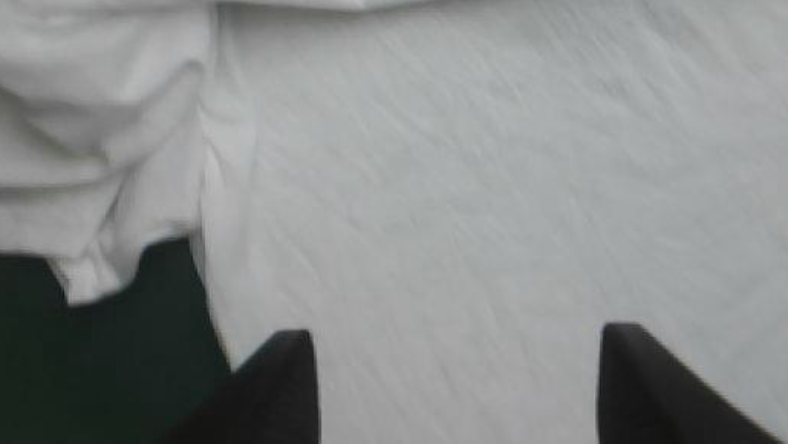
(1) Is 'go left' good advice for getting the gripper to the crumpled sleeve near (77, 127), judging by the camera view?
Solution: yes
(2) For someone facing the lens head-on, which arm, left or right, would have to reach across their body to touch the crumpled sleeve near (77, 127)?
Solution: left
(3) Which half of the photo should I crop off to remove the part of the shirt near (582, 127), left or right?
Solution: right
